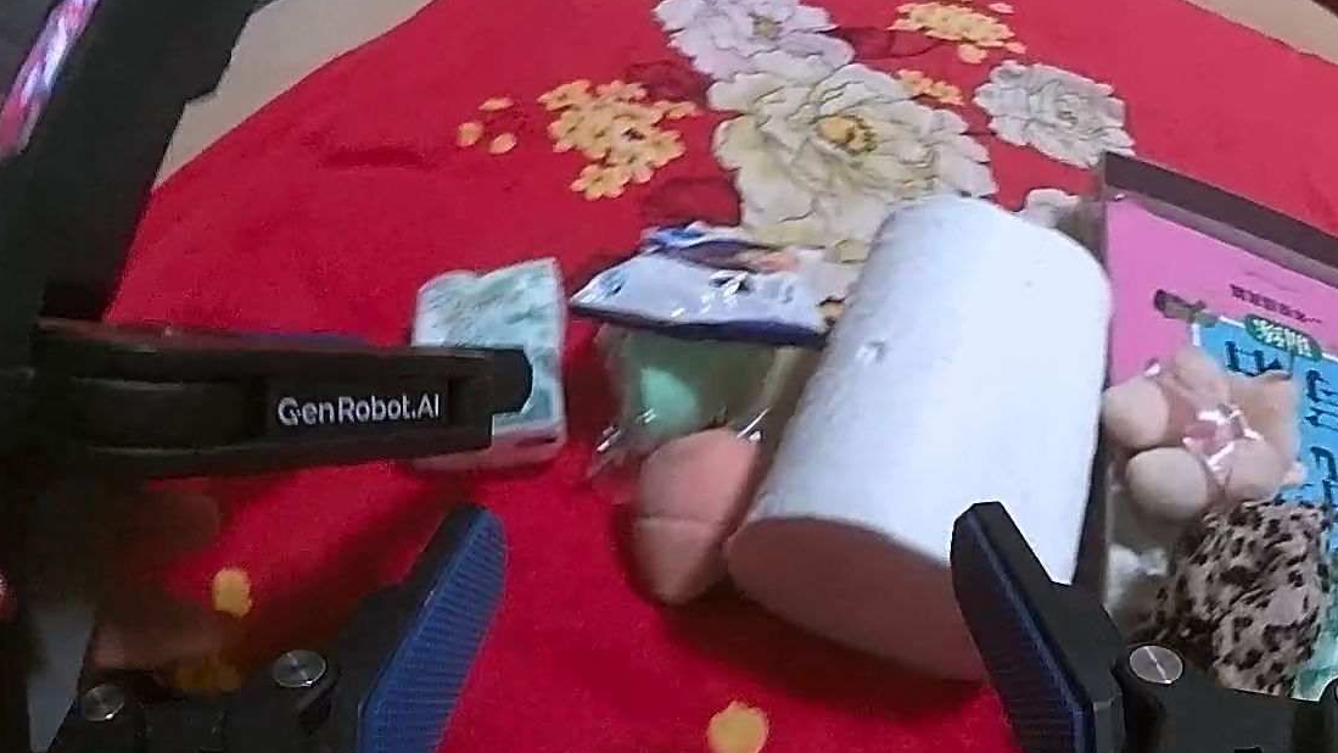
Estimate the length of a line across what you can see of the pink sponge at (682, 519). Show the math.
Real size ≈ 5.3 cm
Endpoints: (657, 600), (710, 430)
Size in pixels = √((710 − 657)² + (600 − 430)²) = 178 px
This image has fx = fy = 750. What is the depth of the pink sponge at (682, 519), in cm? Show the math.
Distance from the camera = focal length × real size ÷ size in pixels = 750 × 5.3 ÷ 178 = 22.3 cm
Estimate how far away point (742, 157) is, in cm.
37.8
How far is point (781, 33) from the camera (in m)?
0.491
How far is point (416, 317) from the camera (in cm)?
26.2
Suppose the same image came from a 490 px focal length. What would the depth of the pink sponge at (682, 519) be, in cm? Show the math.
Distance from the camera = focal length × real size ÷ size in pixels = 490 × 5.3 ÷ 178 = 14.6 cm
